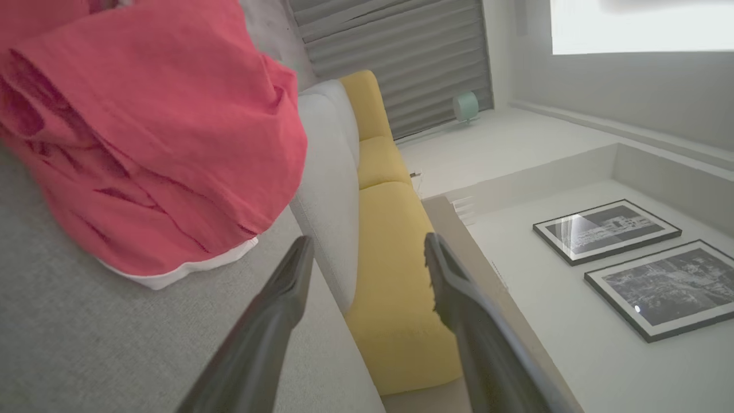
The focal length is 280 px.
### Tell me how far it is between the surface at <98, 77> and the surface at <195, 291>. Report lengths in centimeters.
approximately 15.1 centimeters

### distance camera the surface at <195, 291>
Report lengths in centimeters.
approximately 21.3 centimeters

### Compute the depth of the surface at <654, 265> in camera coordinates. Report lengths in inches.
approximately 51.3 inches

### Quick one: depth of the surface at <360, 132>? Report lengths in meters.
approximately 2.826 meters

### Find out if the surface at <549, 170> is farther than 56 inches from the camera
yes

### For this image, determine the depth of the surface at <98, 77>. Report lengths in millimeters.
approximately 128 millimeters

